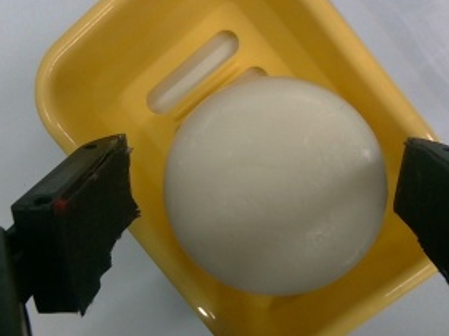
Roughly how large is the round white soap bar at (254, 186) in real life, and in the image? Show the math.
Actual size: about 6.1 cm
Endpoints: (164, 186), (386, 186)
Apparent size = 386 - 164 = 222 px
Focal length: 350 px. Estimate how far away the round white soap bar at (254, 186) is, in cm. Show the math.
Depth = focal length * actual size / apparent size = 350 * 6.1 / 222 = 9.6 cm
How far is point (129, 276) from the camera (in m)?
0.153
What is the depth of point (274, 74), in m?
0.128
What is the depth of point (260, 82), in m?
0.102
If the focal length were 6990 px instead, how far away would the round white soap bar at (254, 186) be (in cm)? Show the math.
Depth = focal length * actual size / apparent size = 6990 * 6.1 / 222 = 192.1 cm
